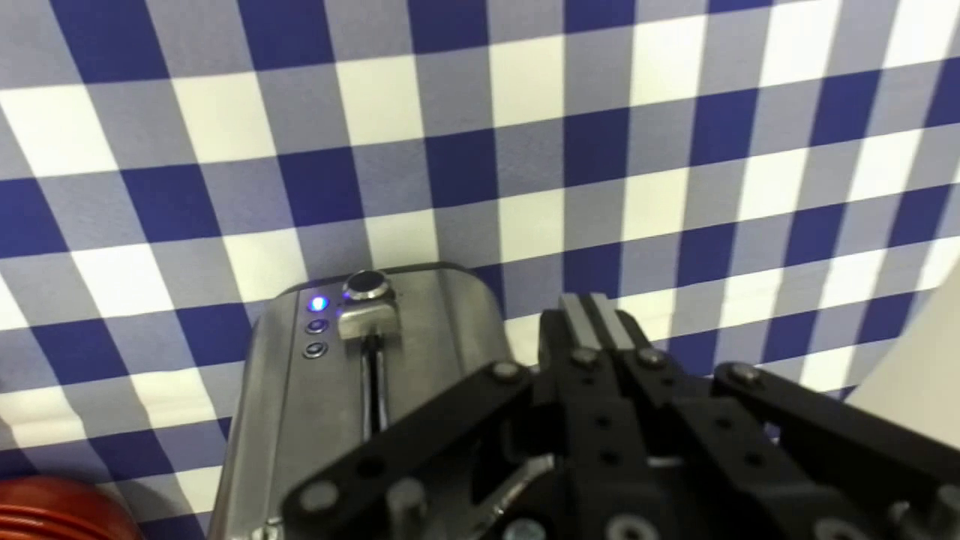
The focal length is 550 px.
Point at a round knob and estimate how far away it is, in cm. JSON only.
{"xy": [368, 286], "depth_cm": 29.2}
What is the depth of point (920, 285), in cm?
41.5
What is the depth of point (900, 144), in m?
0.359
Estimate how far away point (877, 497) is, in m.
0.100
